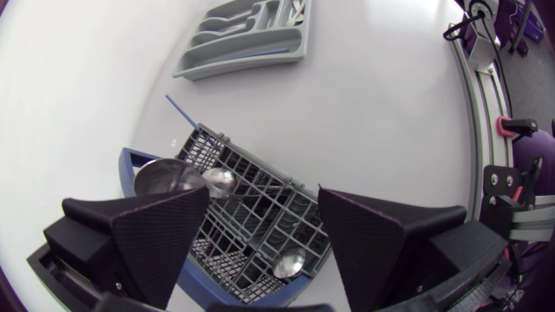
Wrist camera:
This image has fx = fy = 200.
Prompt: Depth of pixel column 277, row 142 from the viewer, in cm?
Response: 33.1 centimeters

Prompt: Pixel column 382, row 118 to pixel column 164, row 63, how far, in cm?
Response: 76.6 centimeters

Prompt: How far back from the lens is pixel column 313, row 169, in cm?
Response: 29.0 centimeters

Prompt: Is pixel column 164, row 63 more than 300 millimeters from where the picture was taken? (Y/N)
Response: Y

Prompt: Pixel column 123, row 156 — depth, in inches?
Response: 6.8 inches

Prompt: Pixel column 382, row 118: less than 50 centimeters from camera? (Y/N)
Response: Y

